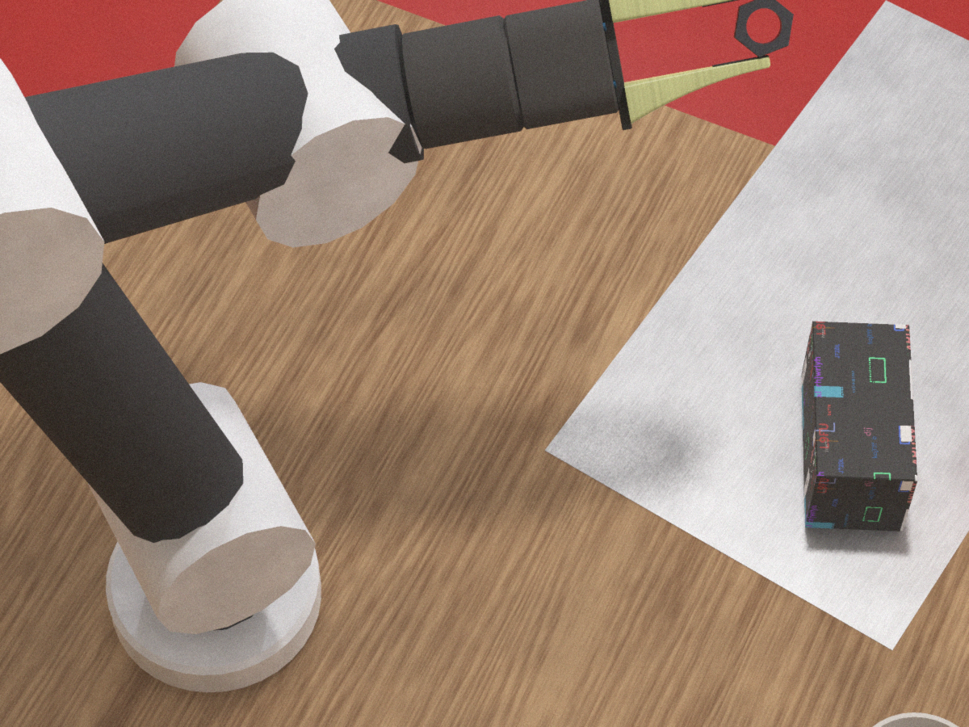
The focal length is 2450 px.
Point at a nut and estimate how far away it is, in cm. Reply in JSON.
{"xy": [775, 43], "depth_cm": 144.1}
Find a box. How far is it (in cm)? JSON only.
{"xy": [857, 426], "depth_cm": 165.7}
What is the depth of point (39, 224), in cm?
115.6
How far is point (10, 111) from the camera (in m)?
1.190
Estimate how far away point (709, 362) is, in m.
1.770
